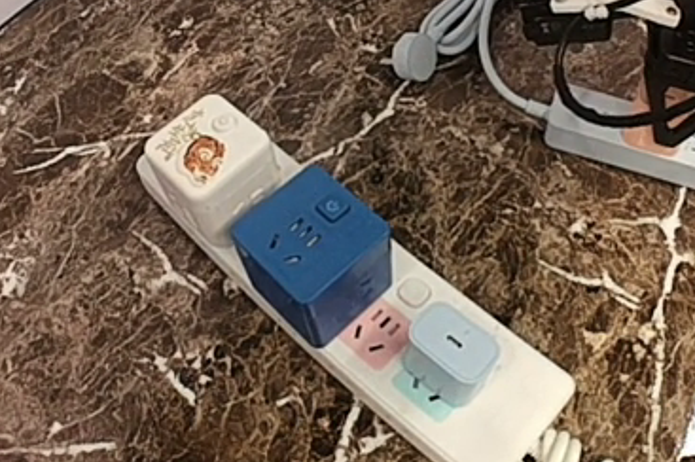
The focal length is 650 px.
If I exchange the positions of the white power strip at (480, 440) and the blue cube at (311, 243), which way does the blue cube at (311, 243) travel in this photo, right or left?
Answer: right
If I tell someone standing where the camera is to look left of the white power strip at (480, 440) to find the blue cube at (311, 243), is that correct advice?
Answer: yes
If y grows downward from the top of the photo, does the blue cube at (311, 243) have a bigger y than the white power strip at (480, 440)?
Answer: no
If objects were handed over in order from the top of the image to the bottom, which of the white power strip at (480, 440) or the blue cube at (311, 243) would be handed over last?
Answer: the white power strip
